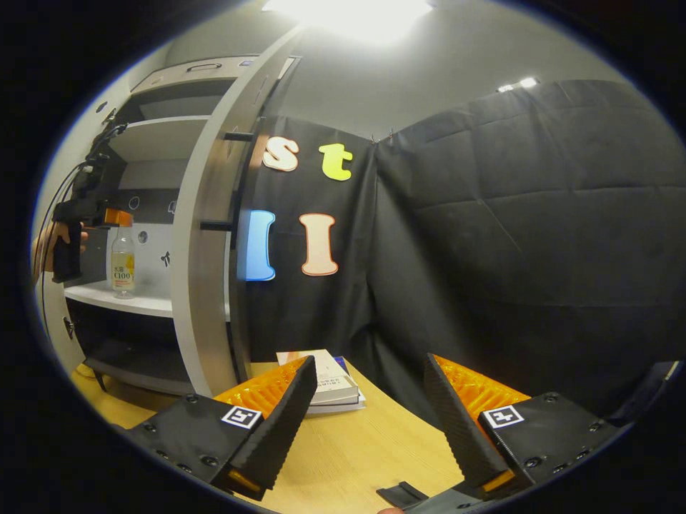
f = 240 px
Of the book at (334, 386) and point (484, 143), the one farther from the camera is point (484, 143).
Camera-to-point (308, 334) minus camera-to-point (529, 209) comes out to 39.8 centimeters.
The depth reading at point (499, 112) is 57.1 centimeters.
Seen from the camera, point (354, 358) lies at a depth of 99.6 centimeters.
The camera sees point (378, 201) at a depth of 111.7 centimeters.
